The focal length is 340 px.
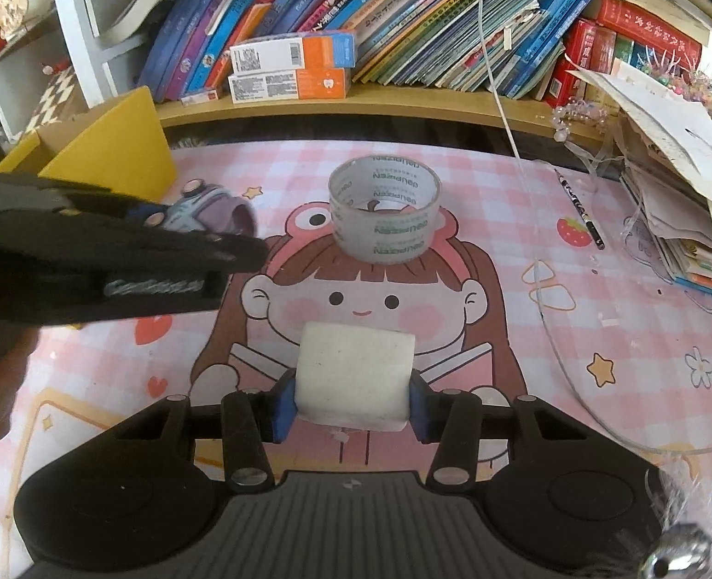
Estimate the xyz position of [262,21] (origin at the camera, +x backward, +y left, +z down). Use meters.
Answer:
(-0.325, 0.116, -0.339)

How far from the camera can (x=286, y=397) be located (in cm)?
11.1

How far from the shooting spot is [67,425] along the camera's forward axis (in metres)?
0.165

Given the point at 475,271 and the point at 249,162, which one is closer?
the point at 475,271

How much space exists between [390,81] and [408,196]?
20.9 centimetres

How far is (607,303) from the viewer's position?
0.218m

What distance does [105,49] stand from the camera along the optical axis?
0.288 meters

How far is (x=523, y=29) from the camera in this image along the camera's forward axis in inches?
11.42

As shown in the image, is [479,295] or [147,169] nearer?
[479,295]

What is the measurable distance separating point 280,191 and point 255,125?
0.667 ft

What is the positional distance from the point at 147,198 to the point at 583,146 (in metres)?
0.492

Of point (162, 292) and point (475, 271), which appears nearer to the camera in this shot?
point (162, 292)

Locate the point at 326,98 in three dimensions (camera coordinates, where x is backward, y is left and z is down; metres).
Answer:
(-0.359, 0.034, -0.224)

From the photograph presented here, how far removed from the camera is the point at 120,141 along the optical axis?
23.7 centimetres

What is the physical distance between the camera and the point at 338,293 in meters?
0.232

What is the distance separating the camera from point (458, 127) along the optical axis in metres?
0.509

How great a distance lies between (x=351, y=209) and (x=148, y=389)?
7.05 inches

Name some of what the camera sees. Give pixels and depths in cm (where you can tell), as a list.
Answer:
- yellow box (117,140): 23.3 cm
- clear tape roll (384,209)
- pencil (580,207): 28.3 cm
